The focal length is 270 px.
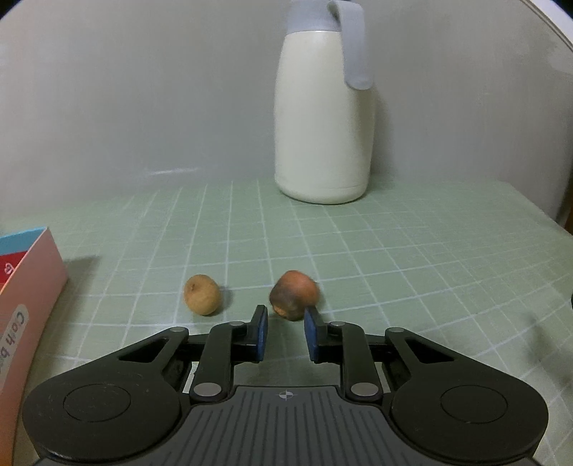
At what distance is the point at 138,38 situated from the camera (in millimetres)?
274

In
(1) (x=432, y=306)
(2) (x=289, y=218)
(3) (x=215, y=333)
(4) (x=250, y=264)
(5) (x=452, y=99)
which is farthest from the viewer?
(5) (x=452, y=99)

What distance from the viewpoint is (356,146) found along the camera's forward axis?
0.29 metres

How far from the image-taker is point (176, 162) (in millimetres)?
398

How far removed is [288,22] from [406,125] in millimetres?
275

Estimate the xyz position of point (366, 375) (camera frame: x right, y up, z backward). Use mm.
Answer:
(23, -36, -67)

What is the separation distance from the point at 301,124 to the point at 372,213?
0.13 metres

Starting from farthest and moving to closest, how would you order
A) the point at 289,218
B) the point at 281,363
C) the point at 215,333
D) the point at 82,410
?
1. the point at 289,218
2. the point at 281,363
3. the point at 215,333
4. the point at 82,410

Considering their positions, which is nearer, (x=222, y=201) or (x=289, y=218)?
(x=289, y=218)

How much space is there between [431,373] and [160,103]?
1.475 ft

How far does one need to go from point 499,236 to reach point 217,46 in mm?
478

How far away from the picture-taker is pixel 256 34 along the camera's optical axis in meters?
0.30

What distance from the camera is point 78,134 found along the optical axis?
33.6cm

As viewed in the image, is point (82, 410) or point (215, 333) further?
point (215, 333)

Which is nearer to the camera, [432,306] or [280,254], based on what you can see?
[432,306]

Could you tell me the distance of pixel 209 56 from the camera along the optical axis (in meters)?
0.31

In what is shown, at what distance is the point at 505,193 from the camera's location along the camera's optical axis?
0.41 metres

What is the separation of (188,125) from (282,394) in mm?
412

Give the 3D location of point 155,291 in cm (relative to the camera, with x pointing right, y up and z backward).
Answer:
(-10.5, -3.6, -19.8)

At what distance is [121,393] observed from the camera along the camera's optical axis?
0.169ft

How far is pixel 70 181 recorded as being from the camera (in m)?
0.38

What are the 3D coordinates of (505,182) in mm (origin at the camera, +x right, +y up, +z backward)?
(542, 160, -481)

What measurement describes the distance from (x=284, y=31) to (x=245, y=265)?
13.75 inches
